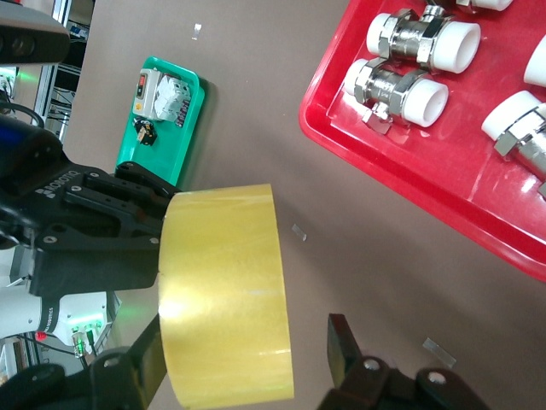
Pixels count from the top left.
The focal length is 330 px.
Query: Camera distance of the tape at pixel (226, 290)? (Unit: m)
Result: 0.121
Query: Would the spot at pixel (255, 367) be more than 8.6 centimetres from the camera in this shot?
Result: Yes
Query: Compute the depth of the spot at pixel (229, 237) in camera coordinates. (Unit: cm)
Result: 12.9
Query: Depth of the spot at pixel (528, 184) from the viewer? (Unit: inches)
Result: 10.8
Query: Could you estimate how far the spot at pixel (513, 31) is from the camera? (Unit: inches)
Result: 11.4
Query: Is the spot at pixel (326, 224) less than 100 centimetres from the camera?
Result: Yes
